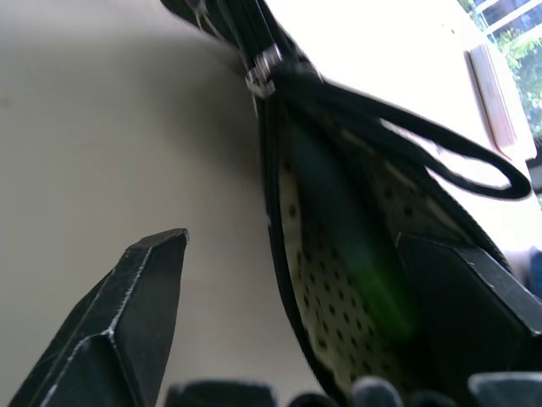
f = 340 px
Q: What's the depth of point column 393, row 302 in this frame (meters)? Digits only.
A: 0.099
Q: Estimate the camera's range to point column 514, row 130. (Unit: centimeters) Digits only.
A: 48.4
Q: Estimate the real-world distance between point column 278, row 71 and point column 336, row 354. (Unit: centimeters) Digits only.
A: 9.2
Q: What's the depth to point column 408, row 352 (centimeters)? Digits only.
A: 9.5
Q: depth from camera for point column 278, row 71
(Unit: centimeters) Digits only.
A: 10.0
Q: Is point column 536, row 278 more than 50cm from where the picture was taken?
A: No.
